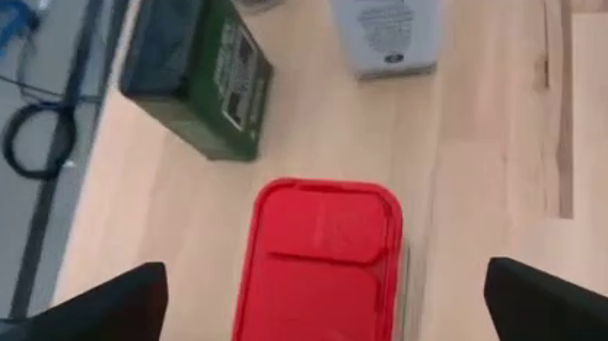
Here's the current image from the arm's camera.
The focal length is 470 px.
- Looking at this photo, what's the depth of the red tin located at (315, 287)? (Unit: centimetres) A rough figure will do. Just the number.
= 14
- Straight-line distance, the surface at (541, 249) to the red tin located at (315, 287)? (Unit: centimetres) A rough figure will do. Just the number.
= 26
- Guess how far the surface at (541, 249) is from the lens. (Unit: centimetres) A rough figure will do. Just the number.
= 33
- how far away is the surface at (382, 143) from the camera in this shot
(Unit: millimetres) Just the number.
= 233
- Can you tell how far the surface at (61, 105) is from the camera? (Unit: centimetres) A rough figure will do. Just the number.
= 163
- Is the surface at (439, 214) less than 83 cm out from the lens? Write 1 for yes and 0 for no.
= 1
